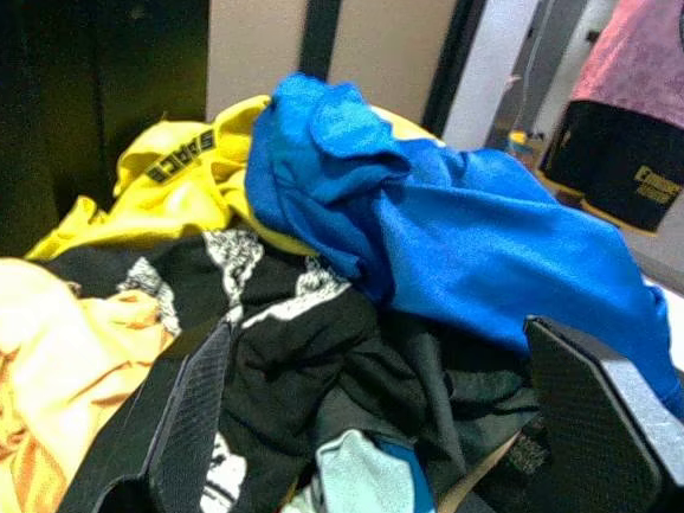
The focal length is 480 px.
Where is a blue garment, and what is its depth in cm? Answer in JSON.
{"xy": [449, 236], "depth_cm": 27.2}
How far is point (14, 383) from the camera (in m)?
0.214
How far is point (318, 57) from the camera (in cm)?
80.9
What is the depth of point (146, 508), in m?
0.066
